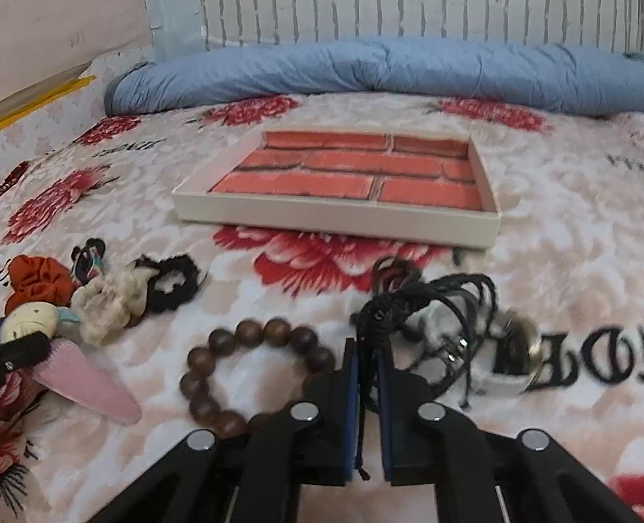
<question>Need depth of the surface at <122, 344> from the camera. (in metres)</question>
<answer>Around 0.229 m.</answer>
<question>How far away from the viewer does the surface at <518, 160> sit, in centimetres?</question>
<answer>Around 41.3 cm.</answer>
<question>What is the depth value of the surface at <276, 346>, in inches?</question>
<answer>Around 8.5 in.</answer>
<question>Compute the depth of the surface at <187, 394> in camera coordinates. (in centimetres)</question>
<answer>Around 18.1 cm.</answer>
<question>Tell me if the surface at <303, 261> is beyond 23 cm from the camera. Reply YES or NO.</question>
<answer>YES.</answer>
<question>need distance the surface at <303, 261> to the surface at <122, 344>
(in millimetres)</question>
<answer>Around 169 mm.</answer>
